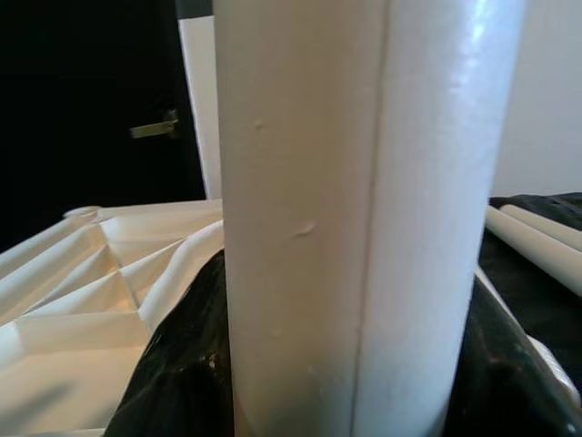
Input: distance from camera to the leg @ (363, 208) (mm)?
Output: 56 mm
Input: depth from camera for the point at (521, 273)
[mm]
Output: 329 mm
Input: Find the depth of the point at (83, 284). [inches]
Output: 13.1 in
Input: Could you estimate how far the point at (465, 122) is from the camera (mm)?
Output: 55 mm
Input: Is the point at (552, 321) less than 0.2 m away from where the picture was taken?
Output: no
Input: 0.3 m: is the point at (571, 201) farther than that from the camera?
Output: yes
